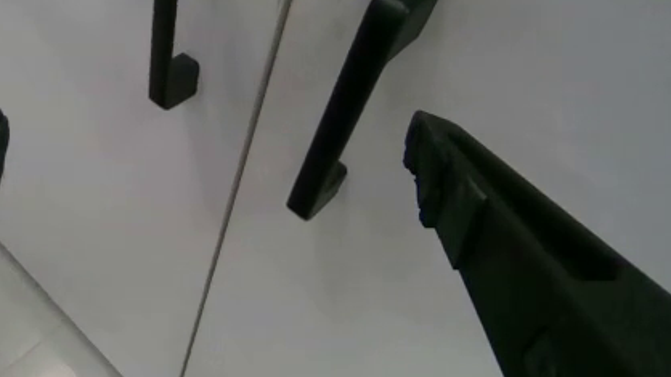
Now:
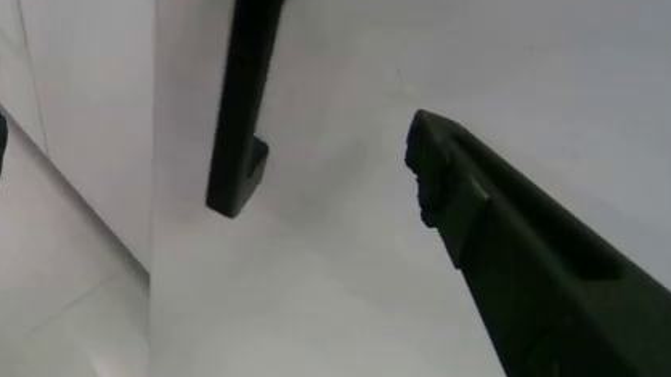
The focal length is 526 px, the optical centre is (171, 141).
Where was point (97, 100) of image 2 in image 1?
[18, 177]
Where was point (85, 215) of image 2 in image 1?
[19, 268]
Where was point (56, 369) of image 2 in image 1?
out of view
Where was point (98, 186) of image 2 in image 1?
[28, 253]
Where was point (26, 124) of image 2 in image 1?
out of view
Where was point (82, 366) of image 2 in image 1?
out of view
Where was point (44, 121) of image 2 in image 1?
out of view
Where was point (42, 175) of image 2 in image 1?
out of view
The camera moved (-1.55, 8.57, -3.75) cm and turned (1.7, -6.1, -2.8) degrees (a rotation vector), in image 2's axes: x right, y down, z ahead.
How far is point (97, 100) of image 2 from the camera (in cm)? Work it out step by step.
In image 1: (18, 177)
Lens distortion: small
Without the rotation = (18, 177) rotated by (-1.7, 6.1, 2.8) degrees = (75, 186)
Shift in y = 186 - 100 = 86 px
Pixels from centre = 186 - 141 = 45 px
Depth = (focal length * move down - pixels from centre * move ahead) / shift = (526 * 8.57 - 45 * (-3.75)) / 86 = (4507.82 - (-168.75)) / 86 = 4676.57 / 86 = 54.4 cm
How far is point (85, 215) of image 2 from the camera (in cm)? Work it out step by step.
In image 1: (19, 268)
Lens distortion: small
Without the rotation = (19, 268) rotated by (-1.7, 6.1, 2.8) degrees = (71, 275)
Shift in y = 275 - 215 = 60 px
Pixels from centre = 275 - 141 = 134 px
Depth = (focal length * move down - pixels from centre * move ahead) / shift = (526 * 8.57 - 134 * (-3.75)) / 60 = (4507.82 - (-502.5)) / 60 = 5010.32 / 60 = 83.5 cm
